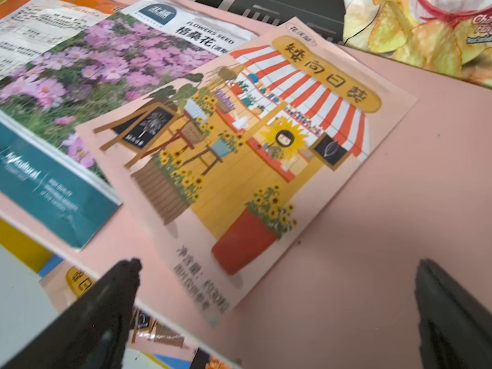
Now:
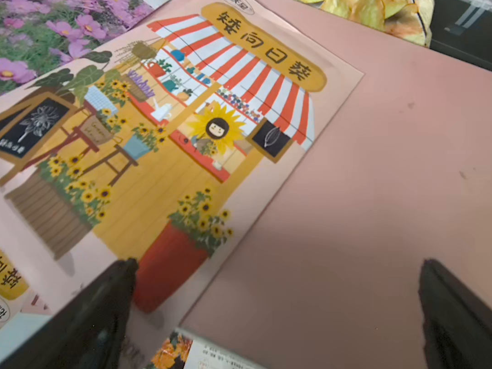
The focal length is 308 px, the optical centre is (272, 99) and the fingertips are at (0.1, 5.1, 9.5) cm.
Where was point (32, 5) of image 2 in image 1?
[146, 78]
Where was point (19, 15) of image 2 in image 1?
[136, 88]
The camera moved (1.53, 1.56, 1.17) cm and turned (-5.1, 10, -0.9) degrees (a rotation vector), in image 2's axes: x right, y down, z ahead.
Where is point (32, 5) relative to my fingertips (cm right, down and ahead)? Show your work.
In image 1: (146, 78)
Lens distortion: small
Corrected for the turn = (146, 78) rotated by (5.1, -10, 0.9) degrees = (76, 44)
Parallax in x = 76 - 32 = 44 px
Pixels from centre = 76 - 272 = -196 px
Depth = (focal length * move right - pixels from centre * move ahead) / parallax = (308 * 1.53 - (-196) * 1.17) / 44 = (471.24 - (-229.32)) / 44 = 700.56 / 44 = 15.9 cm
Right of the camera ~ -12.5 cm
Down from the camera ~ -4.6 cm
Offset = (right, down, depth) - fingertips = (-12.5, -4.6, 15.9) - (0.1, 5.1, 9.5) = (-12.6, -9.7, 6.4) cm
Between the fingers? no
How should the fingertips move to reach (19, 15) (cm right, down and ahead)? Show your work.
In image 1: (136, 88)
Lens distortion: small
Corrected for the turn = (136, 88) rotated by (5.1, -10, 0.9) degrees = (65, 55)
Parallax in x = 65 - 19 = 46 px
Pixels from centre = 65 - 272 = -207 px
Depth = (focal length * move right - pixels from centre * move ahead) / parallax = (308 * 1.53 - (-207) * 1.17) / 46 = (471.24 - (-242.19)) / 46 = 713.43 / 46 = 15.5 cm
Right of the camera ~ -12.8 cm
Down from the camera ~ -4.0 cm
Offset = (right, down, depth) - fingertips = (-12.8, -4.0, 15.5) - (0.1, 5.1, 9.5) = (-12.9, -9.1, 6.0) cm
Between the fingers? no
